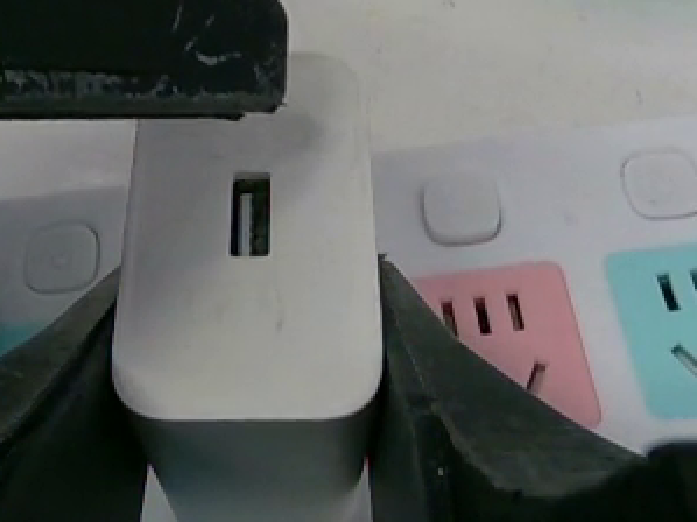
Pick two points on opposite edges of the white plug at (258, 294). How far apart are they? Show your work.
Real size: about 3.1 cm
Edges: (120, 302), (376, 288)
Size in pixels = sqrt((376 - 120)^2 + (302 - 288)^2) = 256 px
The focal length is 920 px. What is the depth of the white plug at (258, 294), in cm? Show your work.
Depth = focal length * real size / size in pixels = 920 * 3.1 / 256 = 11.1 cm
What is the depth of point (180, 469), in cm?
11.6
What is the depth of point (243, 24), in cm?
10.6
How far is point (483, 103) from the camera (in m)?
0.240
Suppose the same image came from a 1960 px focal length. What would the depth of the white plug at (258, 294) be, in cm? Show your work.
Depth = focal length * real size / size in pixels = 1960 * 3.1 / 256 = 23.7 cm
